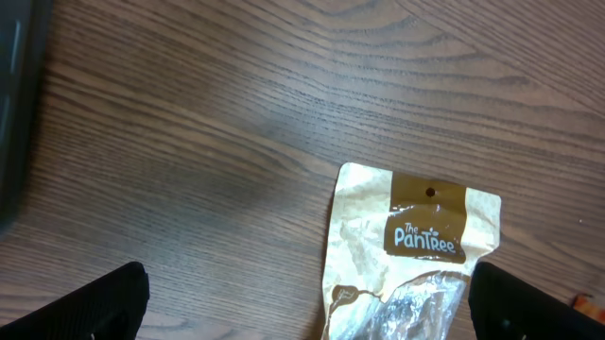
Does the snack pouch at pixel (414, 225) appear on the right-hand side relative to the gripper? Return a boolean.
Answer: True
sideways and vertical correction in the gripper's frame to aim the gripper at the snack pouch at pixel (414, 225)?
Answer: 9.4 centimeters right / 8.2 centimeters down
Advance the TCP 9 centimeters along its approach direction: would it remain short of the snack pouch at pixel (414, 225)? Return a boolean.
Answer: True
